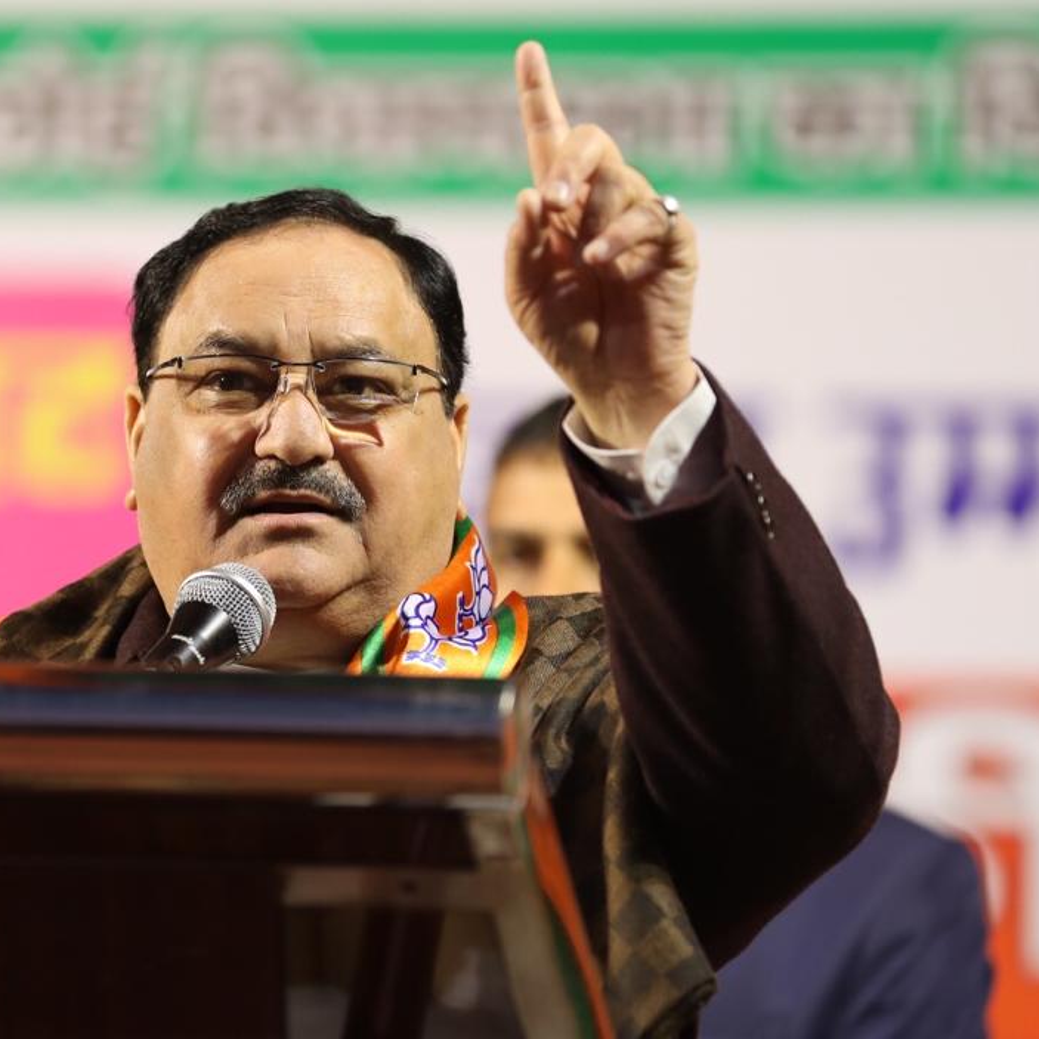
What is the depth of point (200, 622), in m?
3.580
